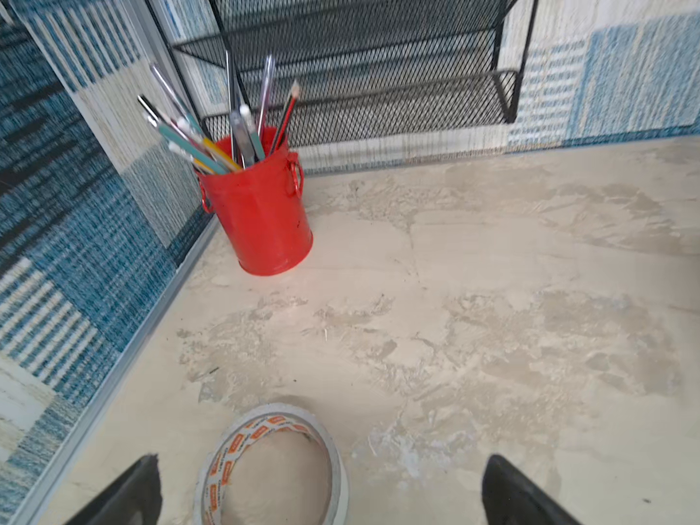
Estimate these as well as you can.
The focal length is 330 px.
What side-to-side motion aligns the claw with the tape roll at (271, 419), in centimetres? Leave out the unit. Positive means right. -> -3.5
